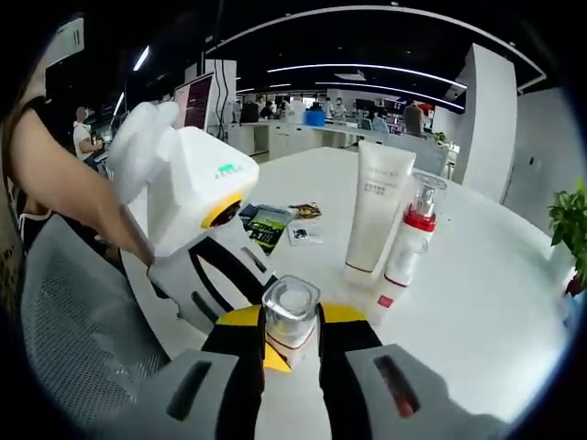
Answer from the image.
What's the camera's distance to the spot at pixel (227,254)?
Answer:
About 0.138 m
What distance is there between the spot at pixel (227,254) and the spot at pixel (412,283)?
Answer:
About 0.267 m
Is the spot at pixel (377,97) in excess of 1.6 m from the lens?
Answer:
Yes
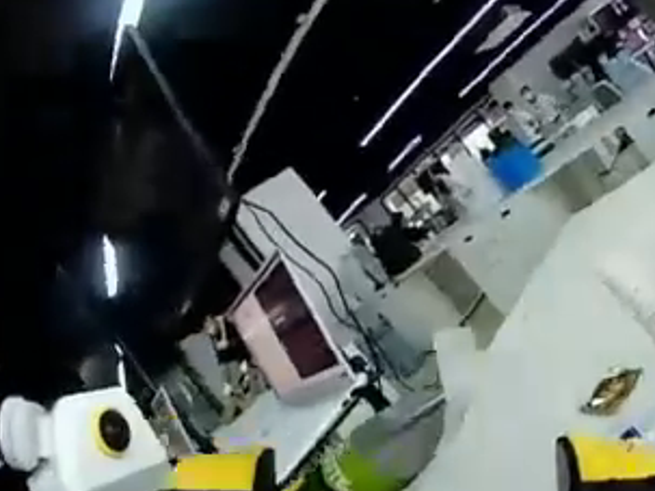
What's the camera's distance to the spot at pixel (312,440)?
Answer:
About 0.611 m
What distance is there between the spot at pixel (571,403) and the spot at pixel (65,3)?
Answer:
About 2.327 m
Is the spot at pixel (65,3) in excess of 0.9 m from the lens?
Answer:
Yes
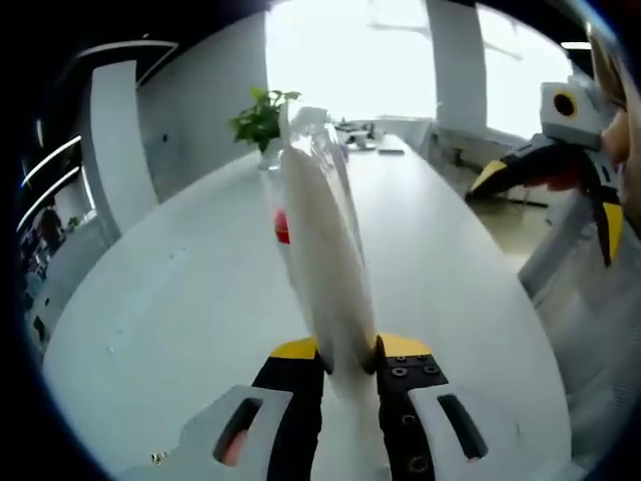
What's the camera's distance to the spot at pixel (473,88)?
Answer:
About 1.429 m
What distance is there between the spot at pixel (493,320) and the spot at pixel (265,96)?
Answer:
About 0.989 m
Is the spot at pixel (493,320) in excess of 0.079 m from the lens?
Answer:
Yes
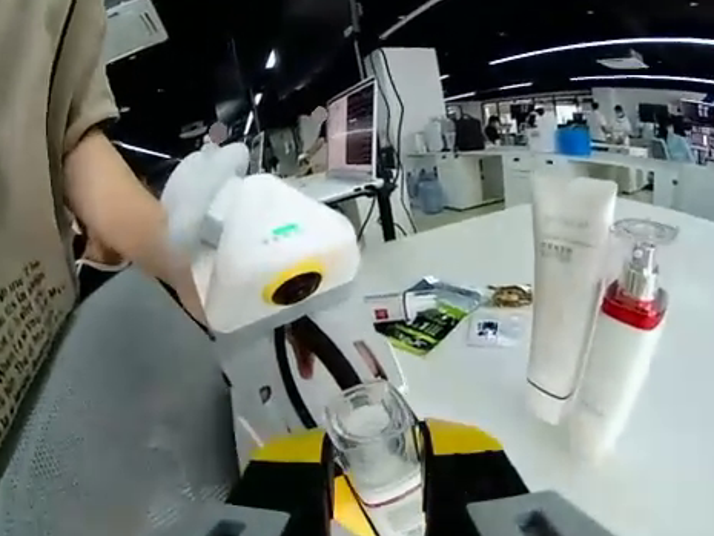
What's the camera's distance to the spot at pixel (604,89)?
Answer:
About 3.202 m
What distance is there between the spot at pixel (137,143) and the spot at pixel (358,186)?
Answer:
About 4.670 m
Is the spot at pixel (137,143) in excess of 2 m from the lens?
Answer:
Yes
